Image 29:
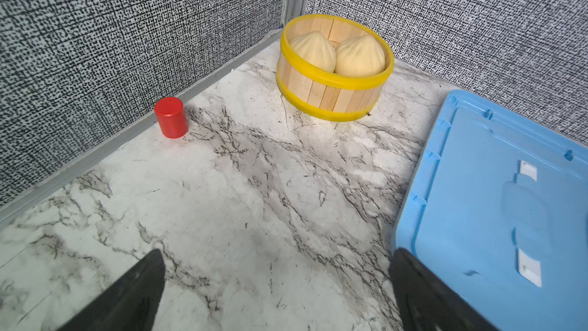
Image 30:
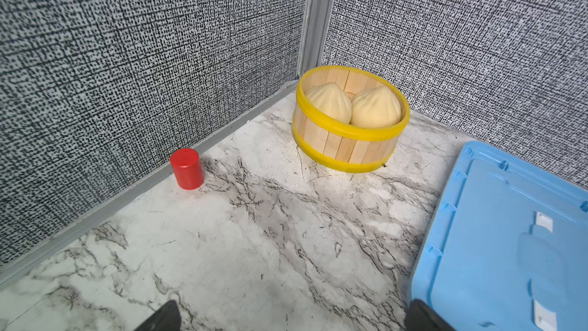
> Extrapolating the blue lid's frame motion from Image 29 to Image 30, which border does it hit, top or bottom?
Bottom
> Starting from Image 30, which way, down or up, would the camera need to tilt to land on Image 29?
Down
